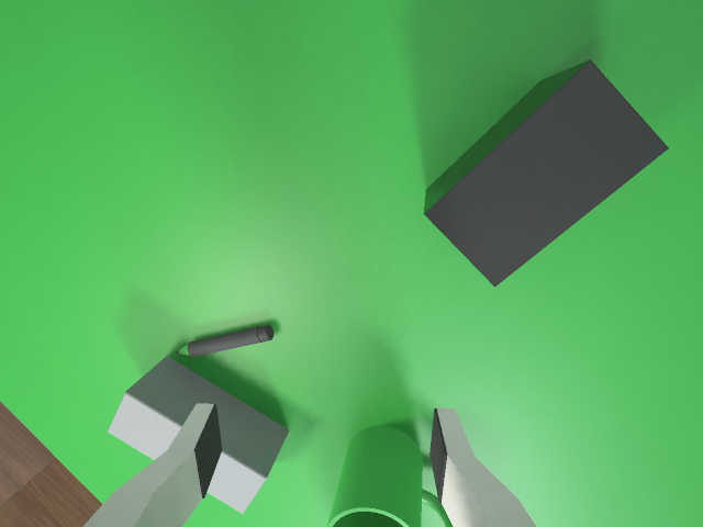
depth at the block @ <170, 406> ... 0.35 metres
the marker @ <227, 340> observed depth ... 0.36 metres
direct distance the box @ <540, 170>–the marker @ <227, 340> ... 0.27 metres
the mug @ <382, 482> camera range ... 0.32 metres
